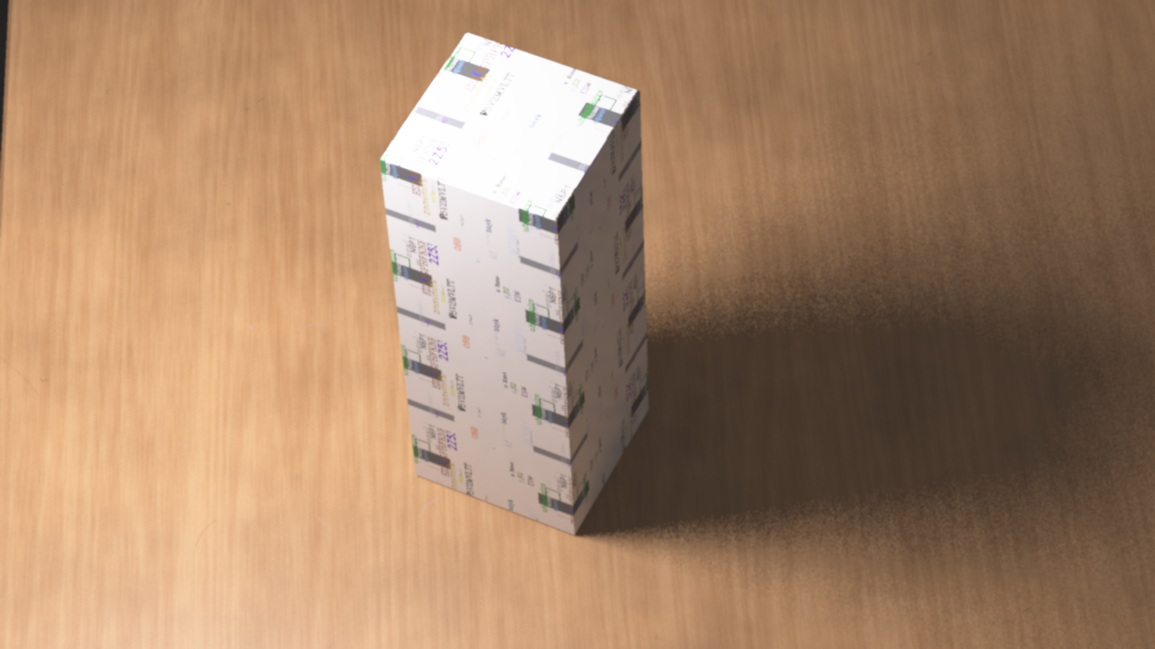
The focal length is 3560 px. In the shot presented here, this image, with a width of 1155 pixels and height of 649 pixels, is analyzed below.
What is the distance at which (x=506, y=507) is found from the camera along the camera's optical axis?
4.602 ft

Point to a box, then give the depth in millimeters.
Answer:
(520, 278), 1282 millimeters

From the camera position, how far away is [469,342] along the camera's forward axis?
132.7cm

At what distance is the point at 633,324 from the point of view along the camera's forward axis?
137.3cm

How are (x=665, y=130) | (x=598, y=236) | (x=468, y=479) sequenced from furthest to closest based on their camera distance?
(x=665, y=130), (x=468, y=479), (x=598, y=236)

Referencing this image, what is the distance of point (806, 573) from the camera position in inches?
54.36

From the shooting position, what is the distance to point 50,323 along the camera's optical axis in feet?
4.825

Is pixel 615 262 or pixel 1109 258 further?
pixel 1109 258

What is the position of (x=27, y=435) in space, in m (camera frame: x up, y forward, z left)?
(-0.045, 1.435, 0.221)

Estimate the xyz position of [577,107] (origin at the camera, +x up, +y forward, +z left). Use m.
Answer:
(0.078, 1.278, 0.000)

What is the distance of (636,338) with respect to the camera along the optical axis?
1383mm

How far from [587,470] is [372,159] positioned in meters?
0.210

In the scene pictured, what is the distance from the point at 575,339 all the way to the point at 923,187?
0.817ft

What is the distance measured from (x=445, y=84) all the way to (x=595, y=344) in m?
0.120

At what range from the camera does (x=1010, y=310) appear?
1.459 m

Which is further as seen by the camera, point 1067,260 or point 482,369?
point 1067,260

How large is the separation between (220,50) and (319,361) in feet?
0.598

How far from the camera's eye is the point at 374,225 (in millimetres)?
1498
